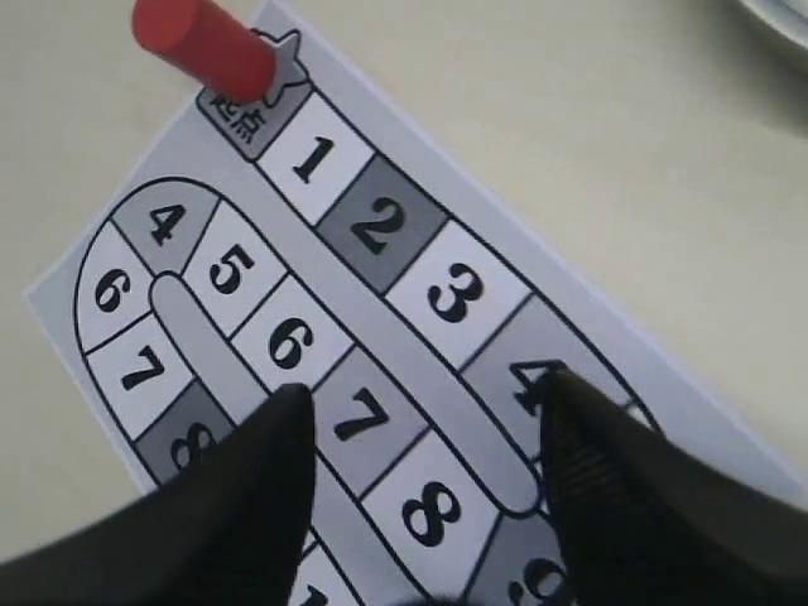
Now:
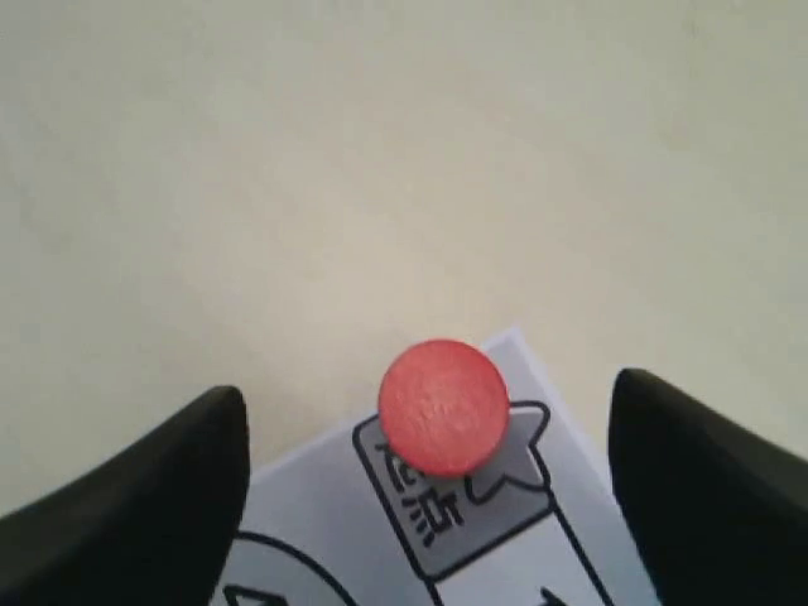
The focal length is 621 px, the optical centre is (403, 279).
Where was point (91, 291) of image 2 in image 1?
[41, 90]
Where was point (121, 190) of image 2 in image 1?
[40, 24]
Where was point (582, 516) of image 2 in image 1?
[332, 86]
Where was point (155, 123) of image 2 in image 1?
out of view
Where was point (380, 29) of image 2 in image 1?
out of view
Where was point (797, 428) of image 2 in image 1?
out of view
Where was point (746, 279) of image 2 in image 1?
out of view
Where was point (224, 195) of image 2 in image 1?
out of view
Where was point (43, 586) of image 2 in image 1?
on the gripper
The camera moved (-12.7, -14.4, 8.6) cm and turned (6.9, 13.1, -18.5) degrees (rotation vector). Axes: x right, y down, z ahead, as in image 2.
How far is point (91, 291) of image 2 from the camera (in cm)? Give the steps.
Same point in image 1: (41, 90)
Lens distortion: small
Without the rotation = (41, 90) rotated by (-6.9, -13.1, 18.5) degrees = (-74, 4)
Parallax in y = 4 - 291 = -287 px
Pixels from centre = 4 - 279 = -275 px
Depth = (focal length × move down - pixels from centre × move ahead) / parallax = (621 × (-14.4) - (-275) × 8.6) / (-287) = (-8942.4 - (-2365)) / (-287) = -6577.4 / (-287) = 22.9 cm
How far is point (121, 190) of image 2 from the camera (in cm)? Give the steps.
Same point in image 1: (40, 24)
Lens distortion: small
Without the rotation = (40, 24) rotated by (-6.9, -13.1, 18.5) degrees = (-45, -60)
Parallax in y = -60 - 190 = -250 px
Pixels from centre = -60 - 279 = -339 px
Depth = (focal length × move down - pixels from centre × move ahead) / parallax = (621 × (-14.4) - (-339) × 8.6) / (-250) = (-8942.4 - (-2915.4)) / (-250) = -6027 / (-250) = 24.1 cm
